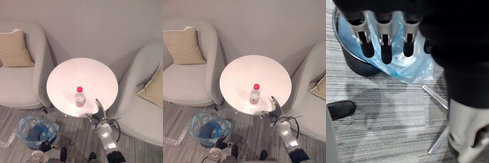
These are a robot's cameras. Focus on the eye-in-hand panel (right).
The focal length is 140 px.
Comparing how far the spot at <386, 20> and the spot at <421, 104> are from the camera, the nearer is the spot at <386, 20>.
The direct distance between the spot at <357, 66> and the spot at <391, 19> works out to 405 mm.
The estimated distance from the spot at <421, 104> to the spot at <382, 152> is 278 mm.
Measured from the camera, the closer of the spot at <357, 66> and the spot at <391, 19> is the spot at <391, 19>.
